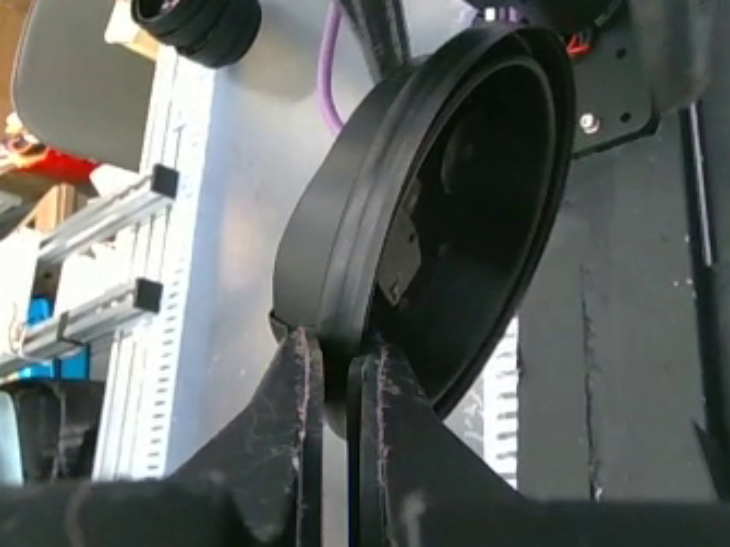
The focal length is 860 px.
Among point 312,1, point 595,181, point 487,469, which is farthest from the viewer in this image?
point 312,1

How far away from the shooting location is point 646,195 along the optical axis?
0.438 meters

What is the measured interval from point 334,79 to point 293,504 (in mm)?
620

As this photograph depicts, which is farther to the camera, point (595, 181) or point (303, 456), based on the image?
point (595, 181)

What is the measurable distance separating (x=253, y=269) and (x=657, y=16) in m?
0.544

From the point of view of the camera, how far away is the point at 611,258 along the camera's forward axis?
44.3 centimetres

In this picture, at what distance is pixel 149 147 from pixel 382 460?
851 millimetres

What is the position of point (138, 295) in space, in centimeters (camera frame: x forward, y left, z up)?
(76.6, 20.3, -1.9)

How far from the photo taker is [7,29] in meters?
3.125

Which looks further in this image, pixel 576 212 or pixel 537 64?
pixel 576 212

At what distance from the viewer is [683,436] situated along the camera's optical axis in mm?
390

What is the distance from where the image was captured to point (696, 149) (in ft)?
1.417

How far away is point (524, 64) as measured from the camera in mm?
163

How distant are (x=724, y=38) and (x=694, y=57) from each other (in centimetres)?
30.5

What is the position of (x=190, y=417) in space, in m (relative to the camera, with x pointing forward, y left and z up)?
(0.697, 0.142, -0.117)

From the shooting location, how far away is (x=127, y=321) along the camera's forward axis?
2.606 feet

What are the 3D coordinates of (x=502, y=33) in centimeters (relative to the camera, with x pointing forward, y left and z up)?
(15.4, -2.5, 4.4)

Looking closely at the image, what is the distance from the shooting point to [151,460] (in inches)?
28.23

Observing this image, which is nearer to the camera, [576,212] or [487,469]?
[487,469]

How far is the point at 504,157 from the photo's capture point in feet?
0.614

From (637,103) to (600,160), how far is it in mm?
36

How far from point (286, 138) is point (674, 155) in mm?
356

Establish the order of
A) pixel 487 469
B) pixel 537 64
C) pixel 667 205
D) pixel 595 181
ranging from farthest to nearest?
1. pixel 595 181
2. pixel 667 205
3. pixel 537 64
4. pixel 487 469
